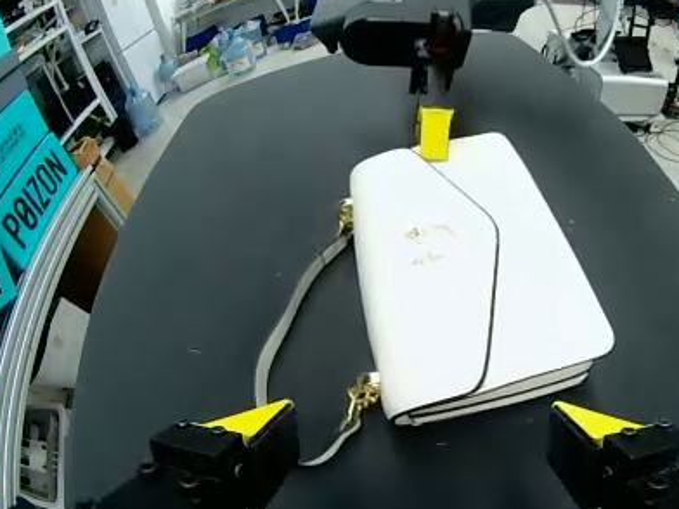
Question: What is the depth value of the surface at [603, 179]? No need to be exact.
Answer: 30 centimetres or so.

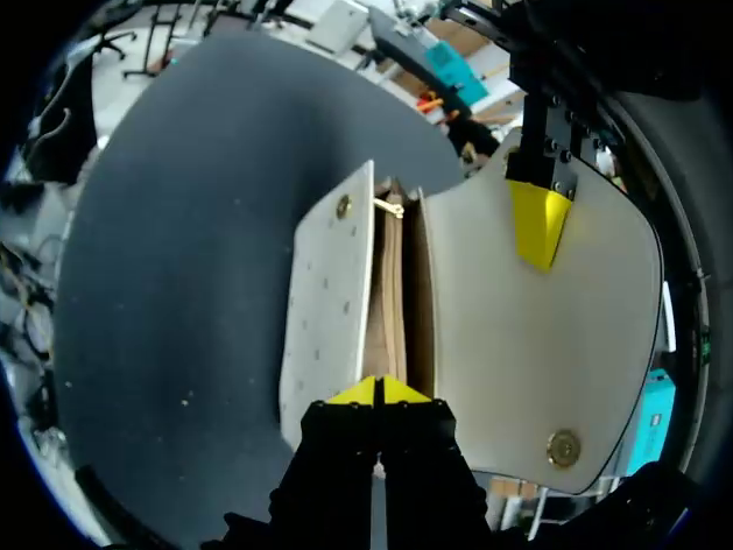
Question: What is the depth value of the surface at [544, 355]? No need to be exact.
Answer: 9 centimetres or so.

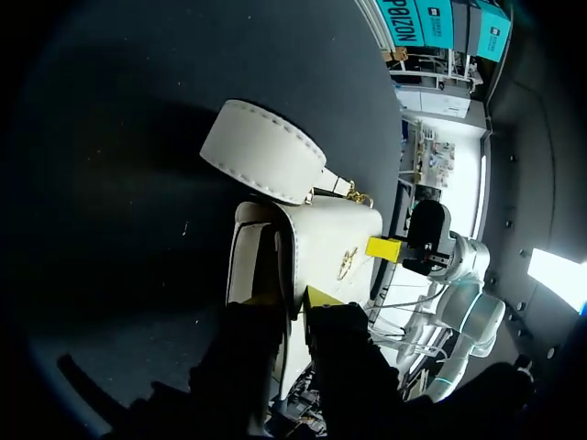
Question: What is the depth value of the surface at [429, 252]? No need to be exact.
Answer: 23 centimetres or so.

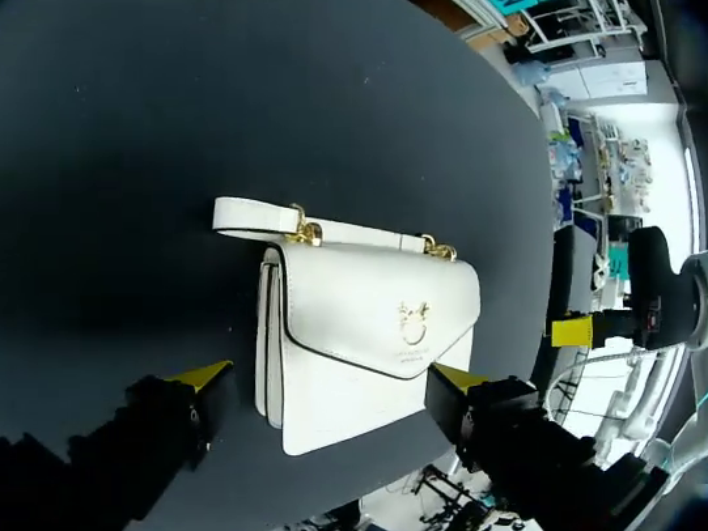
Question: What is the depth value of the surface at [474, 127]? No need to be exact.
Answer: 34 centimetres or so.

